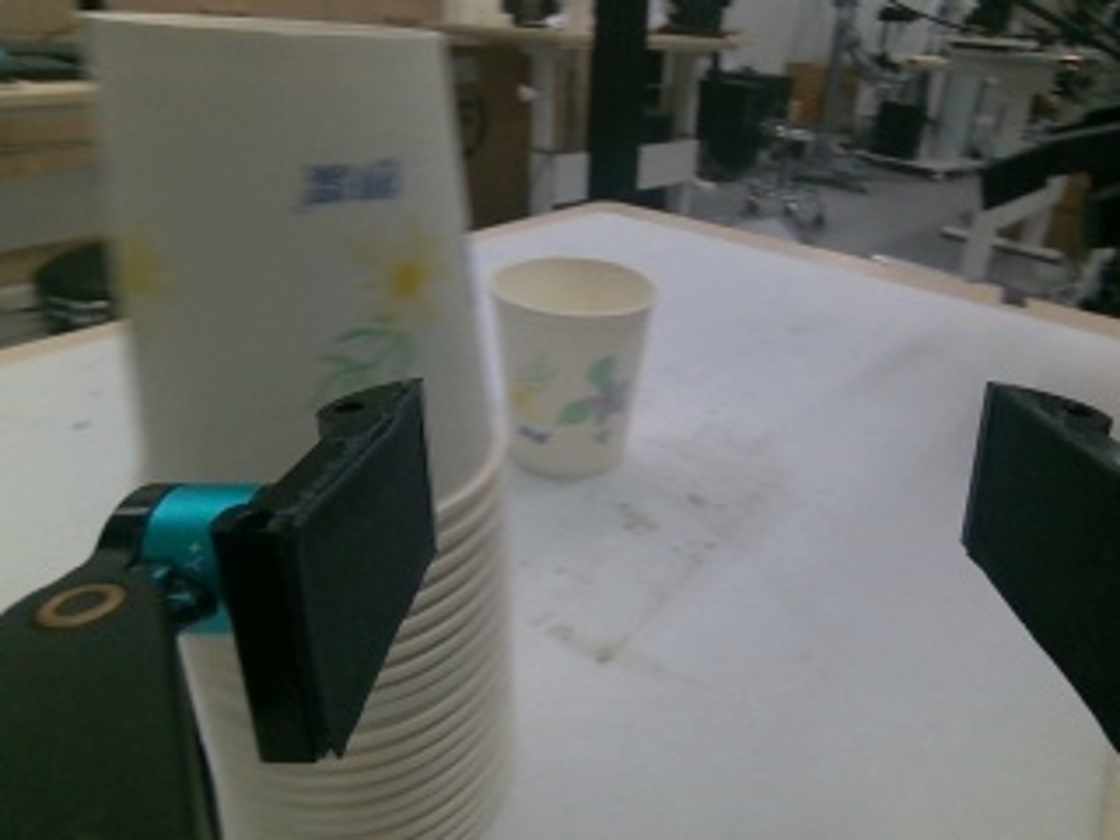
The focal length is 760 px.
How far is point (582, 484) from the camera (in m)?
0.332
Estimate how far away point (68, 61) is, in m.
1.384
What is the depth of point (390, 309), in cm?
12.3
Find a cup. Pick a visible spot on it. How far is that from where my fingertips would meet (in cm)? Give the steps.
Where the fingertips would meet: pixel (698, 469), depth: about 11.4 cm
Cup: pixel (558, 432), depth: about 32.1 cm
Forward = object depth - fingertip depth = 32.1 - 11.4 = 20.7 cm
Right of the fingertips: about -4.1 cm
Down from the fingertips: about -0.2 cm
Straight-line distance = sqrt(forward^2 + right^2 + down^2) = sqrt(20.7^2 + (-4.1)^2 + (-0.2)^2) = 21.1 cm
